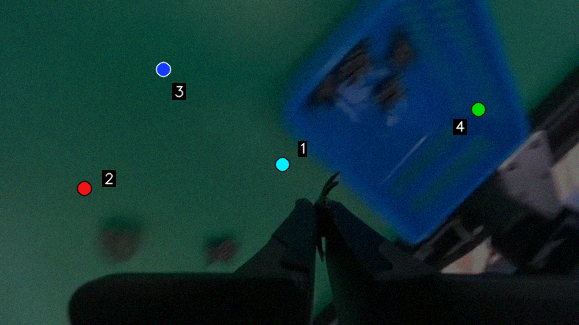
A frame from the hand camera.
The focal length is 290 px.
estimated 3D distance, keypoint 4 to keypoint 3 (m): 0.197
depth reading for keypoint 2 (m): 0.161
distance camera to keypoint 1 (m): 0.190
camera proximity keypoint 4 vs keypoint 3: keypoint 3
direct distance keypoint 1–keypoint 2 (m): 0.114
